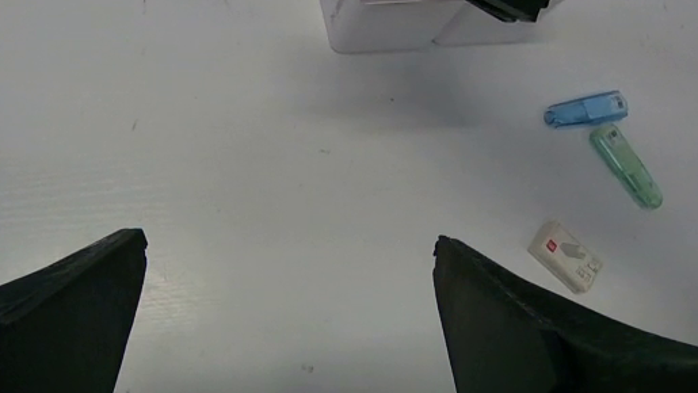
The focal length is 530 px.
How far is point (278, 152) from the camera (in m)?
0.41
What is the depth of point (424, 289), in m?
0.40
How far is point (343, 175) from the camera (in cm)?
41.2
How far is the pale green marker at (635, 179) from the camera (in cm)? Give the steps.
Actual size ≈ 8.6 cm
Edges: (599, 128), (656, 207)
Size in the image = √((656 − 599)² + (207 − 128)²) = 97 px
Depth = focal length × actual size ÷ size in the image = 530 × 8.6 ÷ 97 = 47.0 cm
